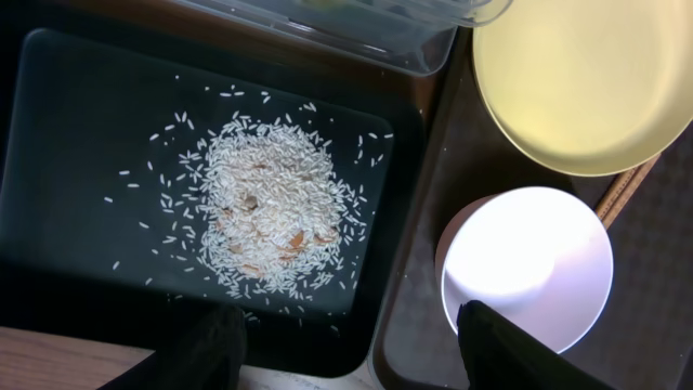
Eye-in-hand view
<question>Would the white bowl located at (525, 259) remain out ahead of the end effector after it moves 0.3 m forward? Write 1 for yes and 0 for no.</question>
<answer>0</answer>
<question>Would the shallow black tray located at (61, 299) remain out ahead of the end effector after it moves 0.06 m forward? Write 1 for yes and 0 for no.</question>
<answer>1</answer>
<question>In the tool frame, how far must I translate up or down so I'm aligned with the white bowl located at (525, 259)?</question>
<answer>down by 0.093 m</answer>
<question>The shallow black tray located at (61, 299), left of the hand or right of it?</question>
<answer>left</answer>
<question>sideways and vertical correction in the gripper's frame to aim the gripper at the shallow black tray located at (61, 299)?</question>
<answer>left by 0.197 m, down by 0.097 m</answer>
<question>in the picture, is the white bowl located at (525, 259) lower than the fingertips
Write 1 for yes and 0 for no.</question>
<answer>0</answer>
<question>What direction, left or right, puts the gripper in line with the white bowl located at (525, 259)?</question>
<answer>right</answer>
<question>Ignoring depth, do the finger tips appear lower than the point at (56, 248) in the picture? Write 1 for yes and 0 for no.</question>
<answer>1</answer>
